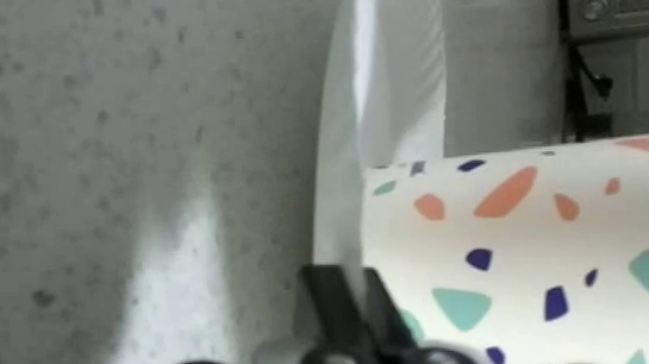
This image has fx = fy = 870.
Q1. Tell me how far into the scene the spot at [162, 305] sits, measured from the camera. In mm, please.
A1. 159

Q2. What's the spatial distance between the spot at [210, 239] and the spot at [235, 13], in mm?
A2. 52

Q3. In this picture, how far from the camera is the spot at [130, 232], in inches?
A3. 5.9

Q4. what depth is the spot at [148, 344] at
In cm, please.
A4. 15.4

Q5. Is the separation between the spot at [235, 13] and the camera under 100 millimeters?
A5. no

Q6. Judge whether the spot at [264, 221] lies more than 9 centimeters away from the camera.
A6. yes

